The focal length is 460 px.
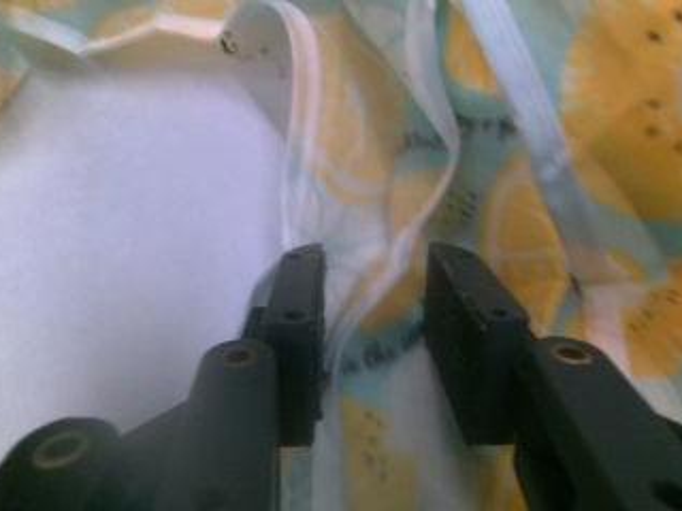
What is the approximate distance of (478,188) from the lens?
106 millimetres

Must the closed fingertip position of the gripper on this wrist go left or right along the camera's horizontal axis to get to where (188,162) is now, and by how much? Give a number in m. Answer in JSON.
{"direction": "left", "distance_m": 0.046}

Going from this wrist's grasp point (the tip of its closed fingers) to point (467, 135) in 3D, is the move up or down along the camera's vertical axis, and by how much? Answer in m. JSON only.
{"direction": "up", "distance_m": 0.035}

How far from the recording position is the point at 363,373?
88mm

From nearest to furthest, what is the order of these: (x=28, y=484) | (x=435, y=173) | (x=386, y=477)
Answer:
(x=28, y=484) < (x=386, y=477) < (x=435, y=173)

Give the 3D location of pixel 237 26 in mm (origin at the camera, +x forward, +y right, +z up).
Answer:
(129, -29, 64)

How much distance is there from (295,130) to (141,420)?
0.07 m

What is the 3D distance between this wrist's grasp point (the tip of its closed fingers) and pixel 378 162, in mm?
29

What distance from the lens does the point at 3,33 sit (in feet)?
0.42

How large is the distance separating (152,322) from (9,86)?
88mm

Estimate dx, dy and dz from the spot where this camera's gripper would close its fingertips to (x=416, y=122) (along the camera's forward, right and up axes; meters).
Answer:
(0.007, 0.012, 0.041)

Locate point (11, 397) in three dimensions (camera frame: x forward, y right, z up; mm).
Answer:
(88, -64, -28)

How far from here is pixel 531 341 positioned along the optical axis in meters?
0.07

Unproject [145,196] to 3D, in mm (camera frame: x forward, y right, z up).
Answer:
(112, -47, 14)

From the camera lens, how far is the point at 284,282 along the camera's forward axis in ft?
0.28

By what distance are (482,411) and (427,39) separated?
3.68 inches

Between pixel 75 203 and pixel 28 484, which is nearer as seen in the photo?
pixel 28 484

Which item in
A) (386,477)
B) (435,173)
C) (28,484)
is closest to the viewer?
(28,484)

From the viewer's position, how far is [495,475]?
81 mm

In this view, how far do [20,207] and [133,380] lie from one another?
54 millimetres

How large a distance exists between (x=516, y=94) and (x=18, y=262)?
0.12 meters

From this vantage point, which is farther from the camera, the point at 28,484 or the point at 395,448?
the point at 395,448

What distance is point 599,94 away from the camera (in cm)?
10.4

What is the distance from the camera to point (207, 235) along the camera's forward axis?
10.6cm

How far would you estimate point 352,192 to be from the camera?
10.8cm

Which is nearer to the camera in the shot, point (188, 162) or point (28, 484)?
point (28, 484)

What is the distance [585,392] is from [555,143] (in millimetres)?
62
